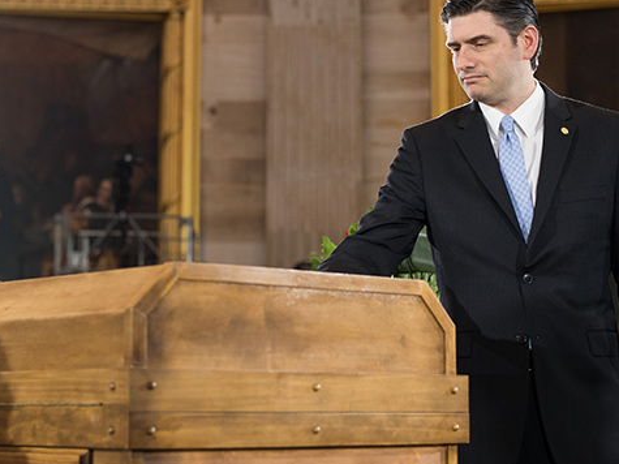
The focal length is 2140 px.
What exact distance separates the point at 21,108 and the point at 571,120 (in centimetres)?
1354

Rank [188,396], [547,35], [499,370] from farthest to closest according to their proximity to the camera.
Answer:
1. [547,35]
2. [499,370]
3. [188,396]

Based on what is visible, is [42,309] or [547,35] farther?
[547,35]

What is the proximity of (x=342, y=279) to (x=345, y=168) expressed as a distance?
561 inches

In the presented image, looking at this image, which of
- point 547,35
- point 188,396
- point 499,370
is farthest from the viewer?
point 547,35

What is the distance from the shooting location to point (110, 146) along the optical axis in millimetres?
18826

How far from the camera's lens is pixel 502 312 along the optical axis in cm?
522

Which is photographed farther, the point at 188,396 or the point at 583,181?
the point at 583,181

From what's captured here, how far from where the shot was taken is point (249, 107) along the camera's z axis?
61.8 ft

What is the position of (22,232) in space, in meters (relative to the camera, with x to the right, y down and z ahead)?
(-2.47, 0.01, 18.42)

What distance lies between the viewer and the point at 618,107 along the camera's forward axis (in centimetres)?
1808

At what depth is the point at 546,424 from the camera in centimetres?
511

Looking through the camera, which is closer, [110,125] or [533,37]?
[533,37]

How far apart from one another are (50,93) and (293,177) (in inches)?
91.6

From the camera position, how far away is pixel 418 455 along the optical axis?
4200mm

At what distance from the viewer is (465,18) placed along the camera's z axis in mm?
5532

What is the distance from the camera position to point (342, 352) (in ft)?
13.1

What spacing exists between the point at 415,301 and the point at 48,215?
1448 centimetres

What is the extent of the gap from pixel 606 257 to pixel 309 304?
1.66 m

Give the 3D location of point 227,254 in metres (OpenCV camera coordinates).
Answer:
(-0.71, 0.20, 18.53)

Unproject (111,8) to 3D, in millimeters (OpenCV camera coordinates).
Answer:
(-1716, -1936, 18538)

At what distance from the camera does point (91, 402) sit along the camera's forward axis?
3432 mm

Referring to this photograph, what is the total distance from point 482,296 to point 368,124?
13.5 meters
